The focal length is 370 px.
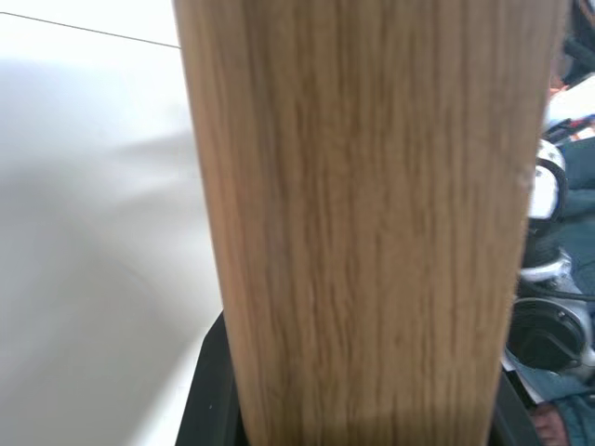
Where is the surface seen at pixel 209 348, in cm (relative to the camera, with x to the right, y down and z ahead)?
(-1.6, 2.3, 6.8)

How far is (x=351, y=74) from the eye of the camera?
4.4cm

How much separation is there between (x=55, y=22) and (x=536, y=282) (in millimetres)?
423

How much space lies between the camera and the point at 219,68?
4.4 centimetres

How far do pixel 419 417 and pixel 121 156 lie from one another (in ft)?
0.840

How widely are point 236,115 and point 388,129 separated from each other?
0.75 inches

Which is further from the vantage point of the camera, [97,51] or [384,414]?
[97,51]

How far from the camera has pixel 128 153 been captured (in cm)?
26.2

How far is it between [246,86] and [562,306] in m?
0.342

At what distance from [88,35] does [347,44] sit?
1.060ft

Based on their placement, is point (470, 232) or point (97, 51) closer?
point (470, 232)

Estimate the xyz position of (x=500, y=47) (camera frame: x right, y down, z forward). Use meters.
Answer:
(0.024, -0.021, 0.043)

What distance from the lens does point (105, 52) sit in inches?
11.49

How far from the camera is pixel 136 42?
33.2cm

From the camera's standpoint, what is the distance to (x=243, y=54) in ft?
0.142

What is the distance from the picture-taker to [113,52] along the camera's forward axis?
0.985ft

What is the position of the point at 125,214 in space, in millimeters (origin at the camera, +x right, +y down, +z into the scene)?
(-111, -6, 235)

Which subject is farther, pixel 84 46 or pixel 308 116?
pixel 84 46

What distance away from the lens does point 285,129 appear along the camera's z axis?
0.150 feet

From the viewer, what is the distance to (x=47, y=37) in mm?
251
